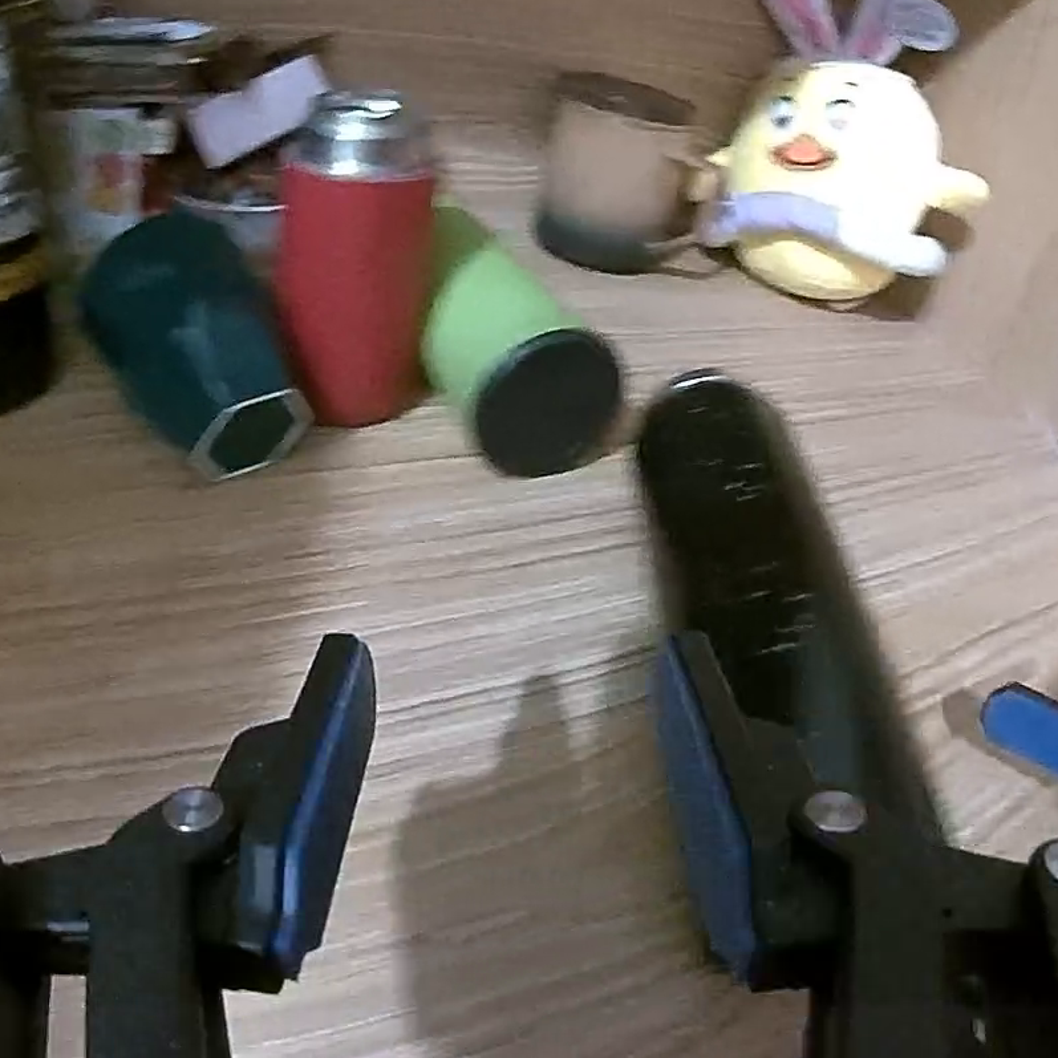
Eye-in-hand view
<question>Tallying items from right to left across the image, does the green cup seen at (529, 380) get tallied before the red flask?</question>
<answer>yes</answer>
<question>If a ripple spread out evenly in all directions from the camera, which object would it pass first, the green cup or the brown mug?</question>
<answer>the green cup</answer>
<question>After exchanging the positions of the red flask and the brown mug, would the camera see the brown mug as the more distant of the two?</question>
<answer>no</answer>
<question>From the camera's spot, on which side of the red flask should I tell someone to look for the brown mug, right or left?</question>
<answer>right</answer>
